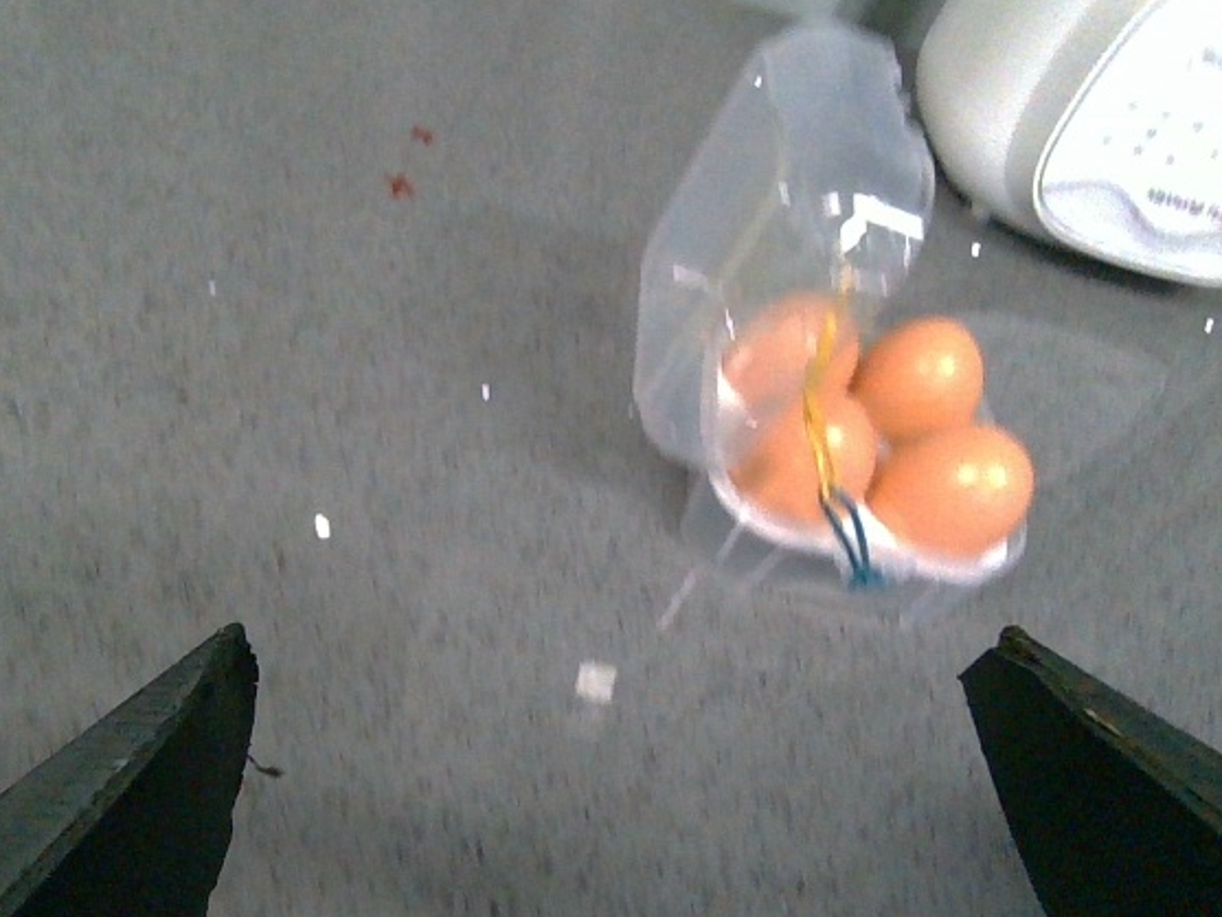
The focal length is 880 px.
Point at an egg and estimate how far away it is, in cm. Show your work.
Location: (955, 490)
Opposite edges: (893, 532), (1023, 446)
Size in pixels = √((1023 − 893)² + (532 − 446)²) = 156 px
Real size ≈ 4.4 cm
Distance = focal length × real size / size in pixels = 880 × 4.4 / 156 = 24.8 cm
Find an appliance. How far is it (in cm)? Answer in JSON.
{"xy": [1076, 58], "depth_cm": 38.8}
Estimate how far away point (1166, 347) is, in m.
0.433
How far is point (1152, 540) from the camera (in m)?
0.334
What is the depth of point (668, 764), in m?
0.230
